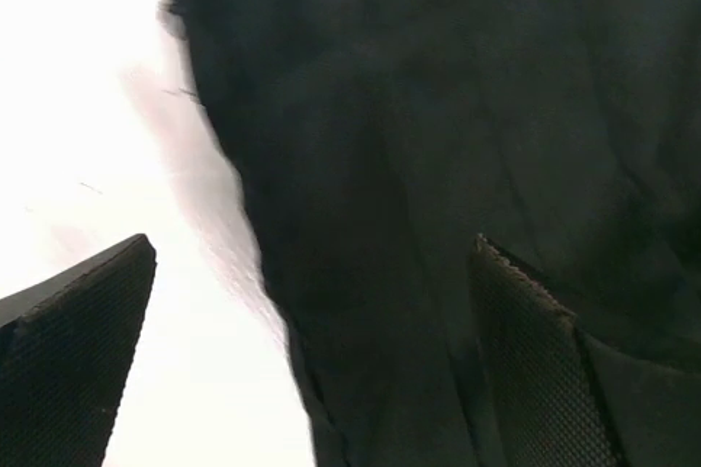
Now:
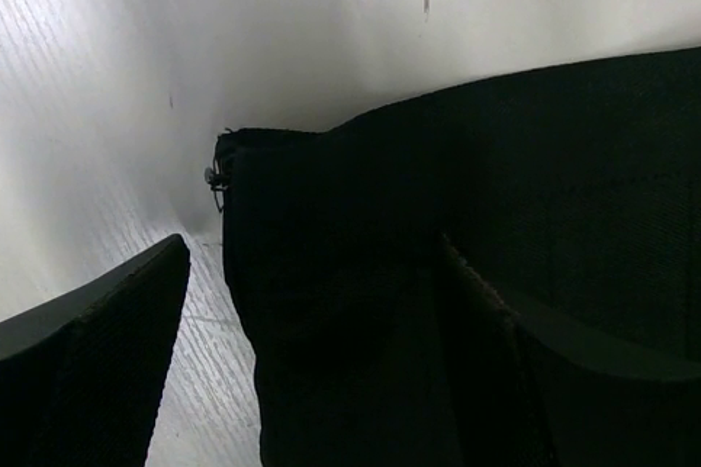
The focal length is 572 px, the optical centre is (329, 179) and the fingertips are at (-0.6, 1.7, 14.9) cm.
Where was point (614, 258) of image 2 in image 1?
[526, 46]
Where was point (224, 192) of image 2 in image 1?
[183, 16]
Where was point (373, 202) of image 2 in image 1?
[311, 20]
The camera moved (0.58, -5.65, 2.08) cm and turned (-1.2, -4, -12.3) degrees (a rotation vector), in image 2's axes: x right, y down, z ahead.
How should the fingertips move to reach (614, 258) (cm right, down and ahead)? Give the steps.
Match in image 1: (526, 46)
Lens distortion: small
Corrected for the turn = (526, 46) rotated by (1.2, 4, 12.3) degrees = (599, 80)
Parallax in y = 80 - 258 = -178 px
Pixels from centre = 80 - 179 = -99 px
Depth = (focal length · move down - pixels from centre · move ahead) / parallax = (572 · (-5.65) - (-99) · 2.08) / (-178) = (-3231.8 - (-205.92)) / (-178) = -3025.88 / (-178) = 17.0 cm
Right of the camera = (x - centre x) · depth / focal length = (614 - 329) · 17.0 / 572 = 8.5 cm
Down from the camera = (y - centre y) · depth / focal length = (258 - 179) · 17.0 / 572 = 2.3 cm
Offset = (right, down, depth) - fingertips = (8.5, 2.3, 17.0) - (-0.6, 1.7, 14.9) = (9.1, 0.6, 2.1) cm
If I closed now, would that point be between the fingertips? no
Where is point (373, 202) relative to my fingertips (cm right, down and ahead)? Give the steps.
Match in image 1: (311, 20)
Lens distortion: small
Corrected for the turn = (311, 20) rotated by (1.2, 4, 12.3) degrees = (387, 11)
Parallax in y = 11 - 202 = -191 px
Pixels from centre = 11 - 179 = -168 px
Depth = (focal length · move down - pixels from centre · move ahead) / parallax = (572 · (-5.65) - (-168) · 2.08) / (-191) = (-3231.8 - (-349.44)) / (-191) = -2882.36 / (-191) = 15.1 cm
Right of the camera = (x - centre x) · depth / focal length = (373 - 329) · 15.1 / 572 = 1.2 cm
Down from the camera = (y - centre y) · depth / focal length = (202 - 179) · 15.1 / 572 = 0.6 cm
Offset = (right, down, depth) - fingertips = (1.2, 0.6, 15.1) - (-0.6, 1.7, 14.9) = (1.8, -1.1, 0.2) cm
If I closed now, would that point be between the fingertips? maybe
